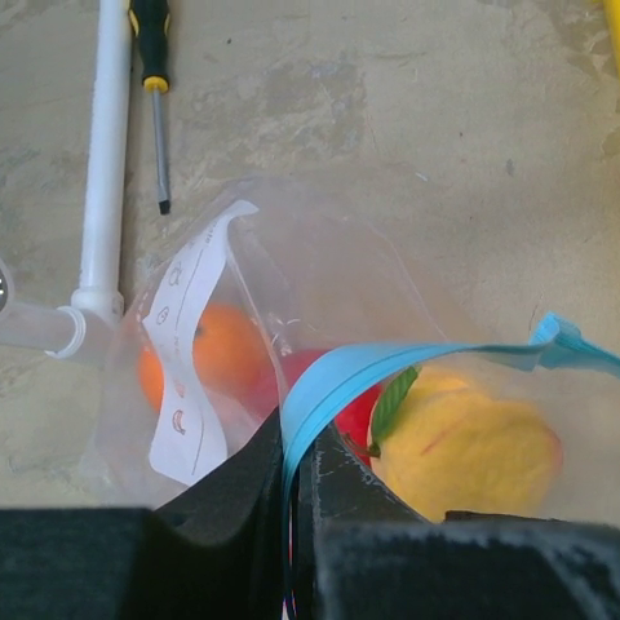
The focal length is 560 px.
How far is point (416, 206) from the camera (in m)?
0.347
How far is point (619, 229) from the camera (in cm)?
31.1
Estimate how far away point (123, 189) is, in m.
0.411
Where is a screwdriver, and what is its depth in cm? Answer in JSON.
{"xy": [153, 92], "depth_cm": 41.9}
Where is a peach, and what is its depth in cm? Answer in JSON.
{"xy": [468, 446], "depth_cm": 20.4}
